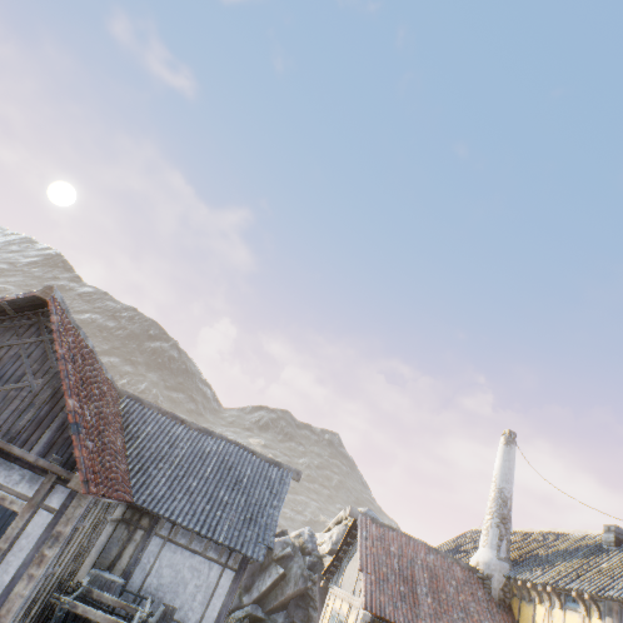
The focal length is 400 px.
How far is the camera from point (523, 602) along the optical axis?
49.7 feet

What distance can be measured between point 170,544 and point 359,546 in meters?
6.69

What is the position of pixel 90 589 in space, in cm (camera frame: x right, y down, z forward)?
(-524, 666, 984)

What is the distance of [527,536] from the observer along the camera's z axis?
1964 cm

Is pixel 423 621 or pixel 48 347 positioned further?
pixel 423 621

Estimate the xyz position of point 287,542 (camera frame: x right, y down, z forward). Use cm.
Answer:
(-130, 1292, 2251)

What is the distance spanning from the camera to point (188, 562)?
1242 centimetres

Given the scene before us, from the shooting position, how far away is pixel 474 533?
76.4 feet

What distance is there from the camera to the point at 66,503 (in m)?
7.97

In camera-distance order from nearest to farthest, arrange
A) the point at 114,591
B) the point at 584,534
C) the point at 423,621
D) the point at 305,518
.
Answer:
the point at 114,591 < the point at 423,621 < the point at 584,534 < the point at 305,518

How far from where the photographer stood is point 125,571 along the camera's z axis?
1197 cm

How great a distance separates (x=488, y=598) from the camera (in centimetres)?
1544

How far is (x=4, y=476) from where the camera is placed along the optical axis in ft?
26.2

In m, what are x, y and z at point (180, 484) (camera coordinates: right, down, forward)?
(-4.20, 5.65, 13.21)

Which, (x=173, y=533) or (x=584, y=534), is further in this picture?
(x=584, y=534)

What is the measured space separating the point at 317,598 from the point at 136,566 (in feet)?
37.9

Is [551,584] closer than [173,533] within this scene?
No

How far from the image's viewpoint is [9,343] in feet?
28.7

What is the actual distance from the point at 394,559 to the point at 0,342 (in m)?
14.5

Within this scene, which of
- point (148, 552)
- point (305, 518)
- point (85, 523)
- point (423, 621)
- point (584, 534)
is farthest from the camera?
point (305, 518)

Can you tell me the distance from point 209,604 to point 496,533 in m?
12.0

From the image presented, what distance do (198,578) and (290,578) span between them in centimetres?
1039

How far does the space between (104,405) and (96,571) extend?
4376 mm
